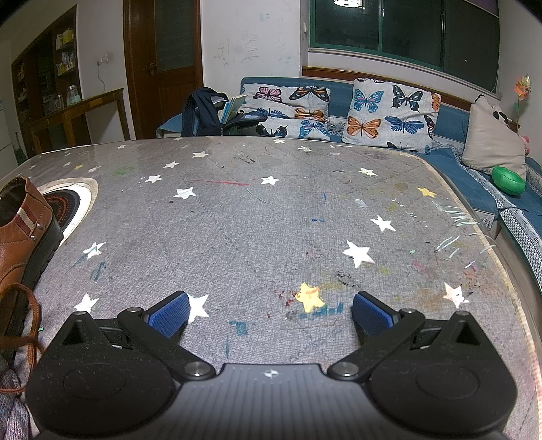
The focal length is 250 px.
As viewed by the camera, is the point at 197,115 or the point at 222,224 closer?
the point at 222,224

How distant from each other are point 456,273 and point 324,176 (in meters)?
0.19

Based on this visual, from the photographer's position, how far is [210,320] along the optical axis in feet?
0.47

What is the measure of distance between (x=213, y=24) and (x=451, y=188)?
2010 mm

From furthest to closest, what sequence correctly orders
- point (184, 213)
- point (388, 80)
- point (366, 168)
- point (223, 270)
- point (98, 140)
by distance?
point (98, 140) → point (388, 80) → point (366, 168) → point (184, 213) → point (223, 270)

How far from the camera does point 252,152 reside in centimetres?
36.4

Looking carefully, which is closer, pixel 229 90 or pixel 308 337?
pixel 308 337

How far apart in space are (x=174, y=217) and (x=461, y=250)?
0.915 ft

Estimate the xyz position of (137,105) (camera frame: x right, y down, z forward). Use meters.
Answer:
(-1.278, -1.234, 1.931)

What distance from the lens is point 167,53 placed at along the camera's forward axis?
1.80 m

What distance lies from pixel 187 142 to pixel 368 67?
216.6cm

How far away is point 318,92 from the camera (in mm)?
1388

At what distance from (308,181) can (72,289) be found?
0.27 m

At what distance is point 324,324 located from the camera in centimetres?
14.1

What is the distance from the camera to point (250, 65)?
5.153 feet

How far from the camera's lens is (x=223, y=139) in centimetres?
42.3

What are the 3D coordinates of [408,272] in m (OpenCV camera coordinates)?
(0.106, 0.029, 0.171)

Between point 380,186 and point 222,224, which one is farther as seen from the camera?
point 380,186

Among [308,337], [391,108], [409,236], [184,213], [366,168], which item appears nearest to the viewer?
[308,337]

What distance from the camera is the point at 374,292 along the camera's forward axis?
158 mm

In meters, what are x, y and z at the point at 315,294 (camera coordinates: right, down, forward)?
(0.029, 0.039, 0.159)

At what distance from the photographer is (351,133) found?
1.38 m

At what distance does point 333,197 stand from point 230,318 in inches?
6.68
